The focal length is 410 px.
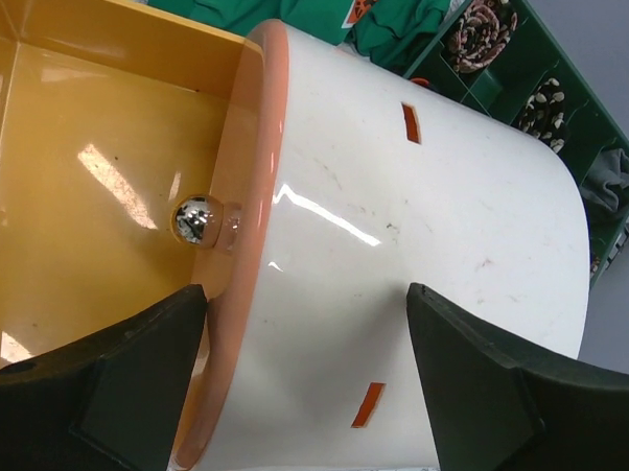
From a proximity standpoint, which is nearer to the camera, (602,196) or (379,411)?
(379,411)

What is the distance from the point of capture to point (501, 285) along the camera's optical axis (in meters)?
0.17

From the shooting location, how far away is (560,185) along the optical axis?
196 millimetres

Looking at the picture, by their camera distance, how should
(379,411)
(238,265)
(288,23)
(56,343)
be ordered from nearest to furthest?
1. (238,265)
2. (379,411)
3. (56,343)
4. (288,23)

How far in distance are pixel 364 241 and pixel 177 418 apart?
0.260 ft

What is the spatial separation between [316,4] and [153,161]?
0.19 metres

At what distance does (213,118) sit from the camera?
27.3 centimetres

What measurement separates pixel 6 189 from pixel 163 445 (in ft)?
0.65

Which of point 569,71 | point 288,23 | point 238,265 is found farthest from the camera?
point 569,71

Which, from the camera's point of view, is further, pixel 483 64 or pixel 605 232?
pixel 605 232

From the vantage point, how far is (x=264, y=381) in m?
0.14

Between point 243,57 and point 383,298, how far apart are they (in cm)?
13.4

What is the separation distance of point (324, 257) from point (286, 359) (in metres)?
0.04

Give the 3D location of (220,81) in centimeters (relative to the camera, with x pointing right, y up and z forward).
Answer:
(-5.8, 9.6, 25.6)

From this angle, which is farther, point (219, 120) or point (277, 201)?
point (219, 120)

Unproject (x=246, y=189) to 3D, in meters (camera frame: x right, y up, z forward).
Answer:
(-0.022, 0.015, 0.135)

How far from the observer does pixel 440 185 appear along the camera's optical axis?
0.16 meters

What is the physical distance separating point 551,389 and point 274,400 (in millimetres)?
102

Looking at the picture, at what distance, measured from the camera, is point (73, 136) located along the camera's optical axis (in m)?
0.24

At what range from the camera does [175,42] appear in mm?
220

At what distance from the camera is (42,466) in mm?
62

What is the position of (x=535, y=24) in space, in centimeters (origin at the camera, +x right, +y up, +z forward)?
(23.1, 22.1, 43.1)

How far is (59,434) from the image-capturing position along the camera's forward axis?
2.45 inches
